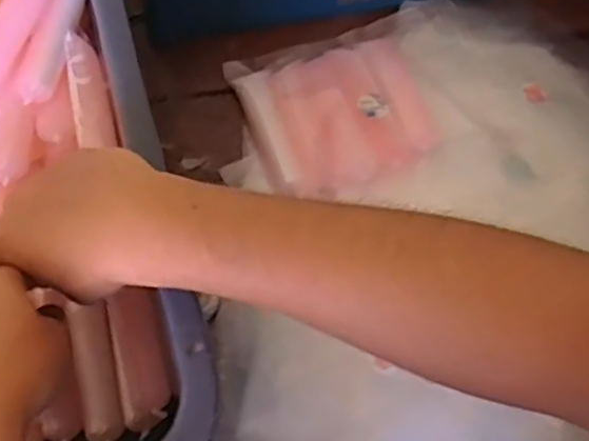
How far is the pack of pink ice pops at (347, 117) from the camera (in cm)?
54.6
